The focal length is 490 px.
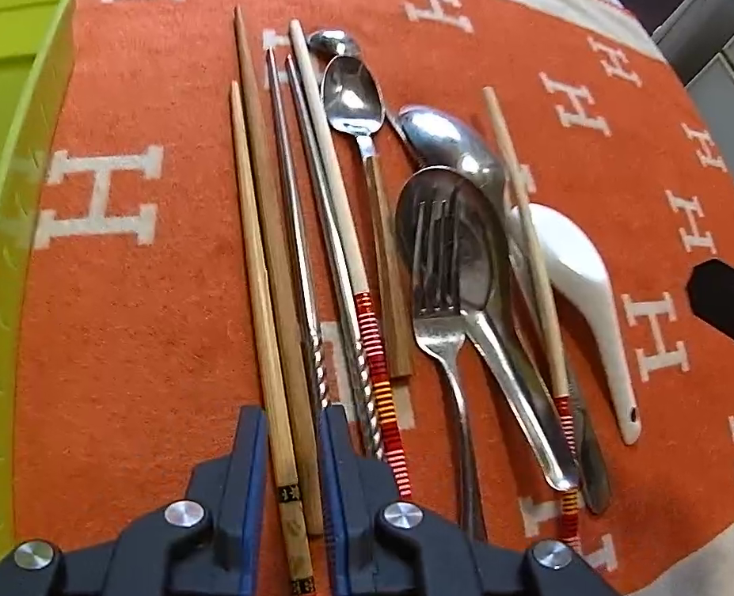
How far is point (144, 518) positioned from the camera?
2.76 inches

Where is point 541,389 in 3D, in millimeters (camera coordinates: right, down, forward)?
(66, 33, 173)

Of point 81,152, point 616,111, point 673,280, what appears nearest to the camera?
point 81,152

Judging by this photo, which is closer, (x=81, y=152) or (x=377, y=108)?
(x=81, y=152)

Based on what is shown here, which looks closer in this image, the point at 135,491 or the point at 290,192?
the point at 135,491

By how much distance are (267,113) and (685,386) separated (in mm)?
253

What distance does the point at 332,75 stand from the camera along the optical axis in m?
0.206

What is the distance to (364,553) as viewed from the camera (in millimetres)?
73

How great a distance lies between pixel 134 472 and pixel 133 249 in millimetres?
77

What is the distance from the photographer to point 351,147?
0.664 ft

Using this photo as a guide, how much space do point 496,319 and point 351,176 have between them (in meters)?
0.082

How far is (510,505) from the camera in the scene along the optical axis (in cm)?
16.7

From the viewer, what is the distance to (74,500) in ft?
0.396

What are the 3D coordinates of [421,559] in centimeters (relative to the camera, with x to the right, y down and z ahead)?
(1.0, 4.1, 6.9)

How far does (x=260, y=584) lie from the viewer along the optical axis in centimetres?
13.1

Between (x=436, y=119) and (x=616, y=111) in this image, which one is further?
(x=616, y=111)

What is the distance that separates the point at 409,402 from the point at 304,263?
0.062 m

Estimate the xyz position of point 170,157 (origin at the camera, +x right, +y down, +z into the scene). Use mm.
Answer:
(-75, -56, 174)

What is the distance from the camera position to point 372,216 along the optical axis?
0.607 feet

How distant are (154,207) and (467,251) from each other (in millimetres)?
117

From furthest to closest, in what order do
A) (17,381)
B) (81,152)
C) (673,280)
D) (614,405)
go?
1. (673,280)
2. (614,405)
3. (81,152)
4. (17,381)

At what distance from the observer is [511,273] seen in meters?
0.197

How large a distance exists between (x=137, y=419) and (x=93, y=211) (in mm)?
79
